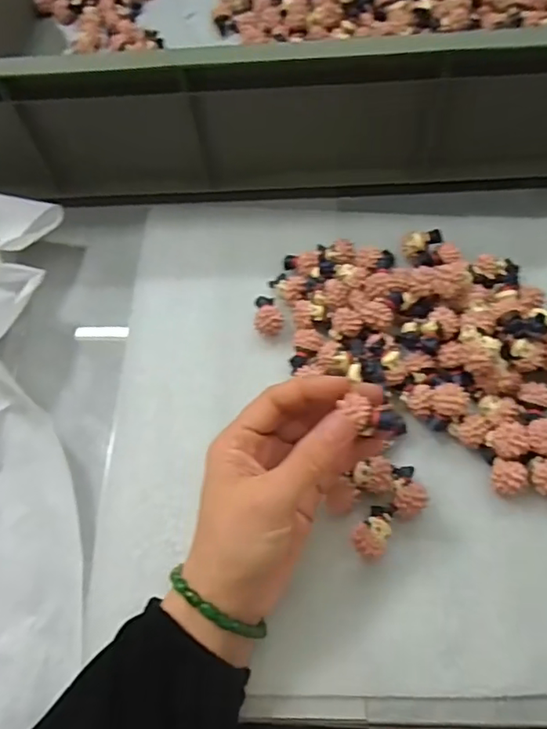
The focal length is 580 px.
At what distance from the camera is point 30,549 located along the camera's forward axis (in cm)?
33.4

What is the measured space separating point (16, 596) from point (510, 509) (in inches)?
11.12

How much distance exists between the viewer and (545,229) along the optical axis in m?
0.437

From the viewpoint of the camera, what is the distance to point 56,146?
431 millimetres

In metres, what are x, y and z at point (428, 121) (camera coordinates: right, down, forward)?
(0.111, -0.174, 0.415)

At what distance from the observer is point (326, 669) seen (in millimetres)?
299

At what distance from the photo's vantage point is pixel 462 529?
32.7cm

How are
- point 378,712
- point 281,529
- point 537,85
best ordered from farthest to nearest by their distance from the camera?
1. point 537,85
2. point 378,712
3. point 281,529

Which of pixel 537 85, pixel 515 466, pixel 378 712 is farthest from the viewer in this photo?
pixel 537 85

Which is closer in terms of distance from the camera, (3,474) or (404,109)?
(3,474)

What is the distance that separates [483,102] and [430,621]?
34.2 centimetres

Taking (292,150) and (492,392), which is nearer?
(492,392)

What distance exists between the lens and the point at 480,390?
1.158 ft

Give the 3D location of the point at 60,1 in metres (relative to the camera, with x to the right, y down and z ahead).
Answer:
(-0.223, -0.381, 0.606)

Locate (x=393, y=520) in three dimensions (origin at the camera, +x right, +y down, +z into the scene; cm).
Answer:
(6.9, 8.9, 32.9)

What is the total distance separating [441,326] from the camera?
358 millimetres

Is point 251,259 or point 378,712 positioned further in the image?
point 251,259

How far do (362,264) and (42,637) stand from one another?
0.999 feet

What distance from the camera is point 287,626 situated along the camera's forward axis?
306mm

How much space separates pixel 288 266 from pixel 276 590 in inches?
8.98

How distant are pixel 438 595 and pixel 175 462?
0.554ft

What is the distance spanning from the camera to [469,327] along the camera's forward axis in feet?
1.156

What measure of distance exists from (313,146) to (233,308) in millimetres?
142
